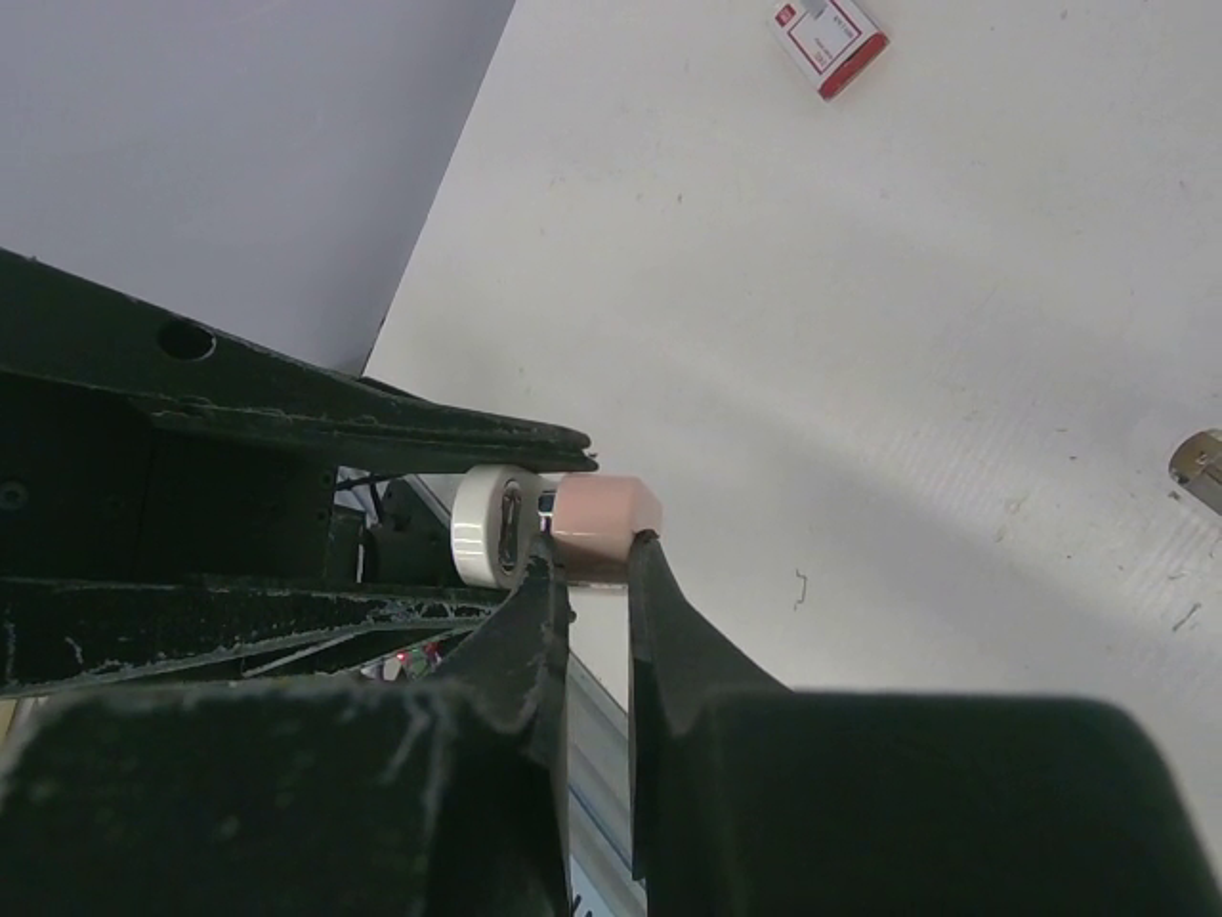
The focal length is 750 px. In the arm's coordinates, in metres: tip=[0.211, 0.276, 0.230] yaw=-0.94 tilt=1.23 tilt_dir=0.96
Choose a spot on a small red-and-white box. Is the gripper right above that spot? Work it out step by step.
Small red-and-white box: at (829, 37)
Going straight down, the gripper lands at: (965, 594)
Offset right in the image ≈ -0.034 m
Offset up in the image ≈ 0.286 m
Image right, in the arm's axes = (cos(yaw), sin(yaw)) = (cos(-0.94), sin(-0.94)) = (0.590, -0.808)
Image up, in the arm's axes = (-sin(yaw), cos(yaw)) = (0.808, 0.590)
Move = offset right × image right + offset up × image up = -0.034 × (0.590, -0.808) + 0.286 × (0.808, 0.590) = (0.211, 0.196) m
Goal = tip + move = (0.211, 0.276) + (0.211, 0.196) = (0.422, 0.472) m
Length of the move = √(0.211² + 0.196²) = 0.288 m
Lined up (within 0.02 m)? 0.288 ≥ 0.02, so no
